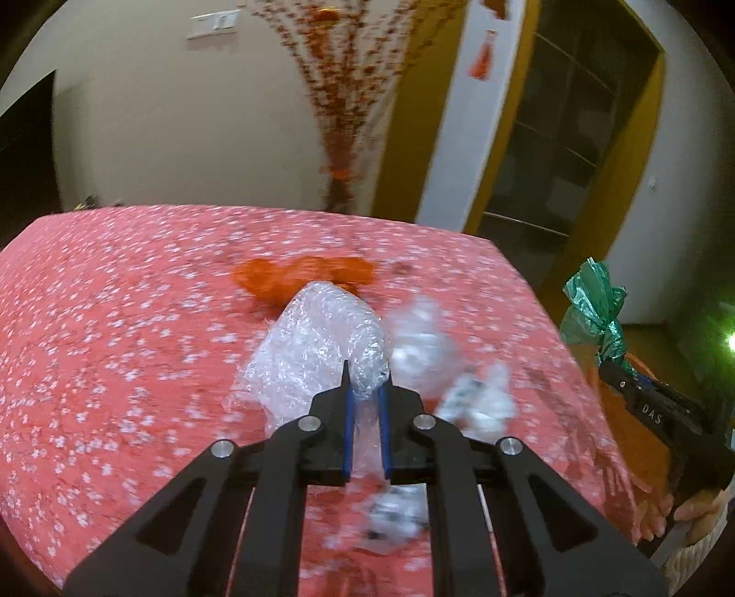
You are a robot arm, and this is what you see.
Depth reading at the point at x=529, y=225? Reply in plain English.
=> 137.7 centimetres from the camera.
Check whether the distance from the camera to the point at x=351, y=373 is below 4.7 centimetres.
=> no
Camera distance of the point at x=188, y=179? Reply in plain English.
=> Looks like 77.0 centimetres.
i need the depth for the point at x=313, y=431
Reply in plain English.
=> It's about 7.3 centimetres away.
